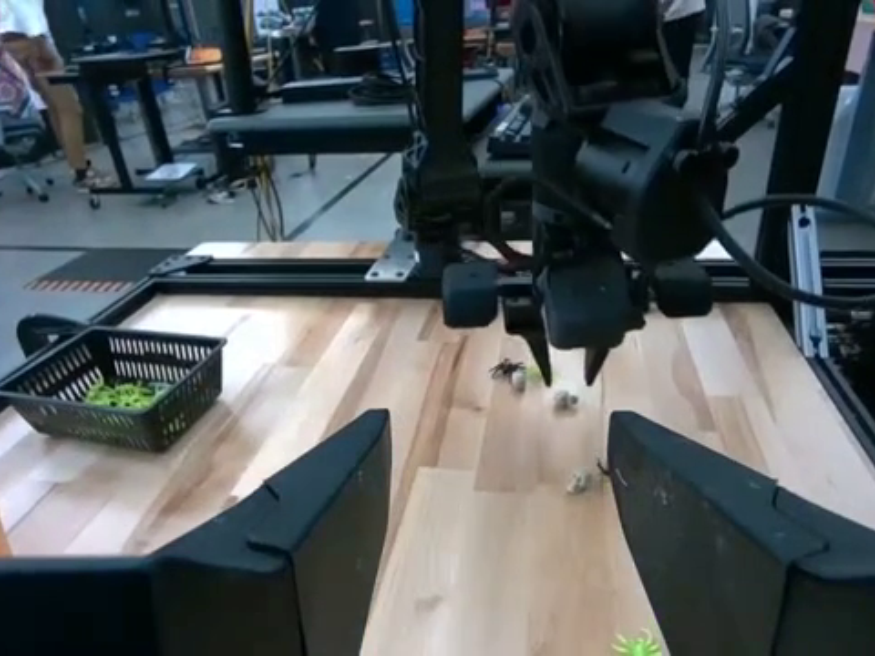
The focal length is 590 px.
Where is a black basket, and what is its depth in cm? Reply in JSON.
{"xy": [117, 356], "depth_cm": 55.7}
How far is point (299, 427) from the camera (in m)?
0.489
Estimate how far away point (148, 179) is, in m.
4.159
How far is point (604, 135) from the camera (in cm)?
31.7
